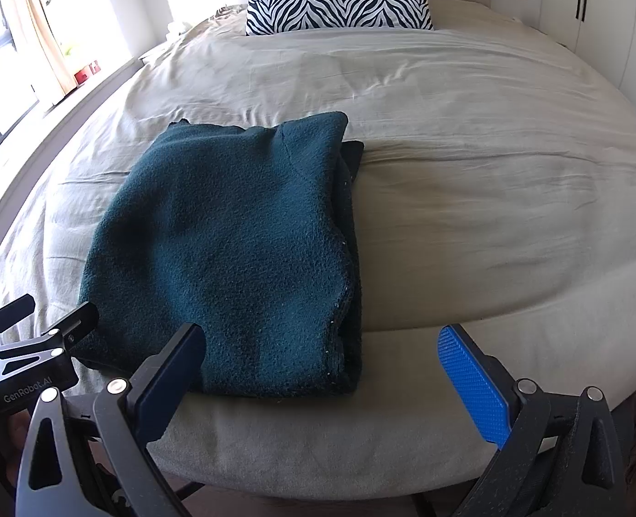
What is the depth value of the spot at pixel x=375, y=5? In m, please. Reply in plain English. From the lens, the spot at pixel x=375, y=5 is about 0.567 m away.
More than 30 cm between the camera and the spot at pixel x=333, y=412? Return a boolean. False
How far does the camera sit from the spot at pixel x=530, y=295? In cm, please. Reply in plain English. The camera is separated from the spot at pixel x=530, y=295 by 17.1 cm.
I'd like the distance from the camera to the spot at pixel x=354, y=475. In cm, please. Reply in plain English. The spot at pixel x=354, y=475 sits 12.9 cm from the camera.
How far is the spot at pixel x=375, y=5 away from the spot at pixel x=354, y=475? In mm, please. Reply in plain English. The segment joining the spot at pixel x=375, y=5 and the spot at pixel x=354, y=475 has a length of 978 mm.
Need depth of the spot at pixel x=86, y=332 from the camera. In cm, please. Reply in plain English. In camera coordinates, the spot at pixel x=86, y=332 has a depth of 14.3 cm.
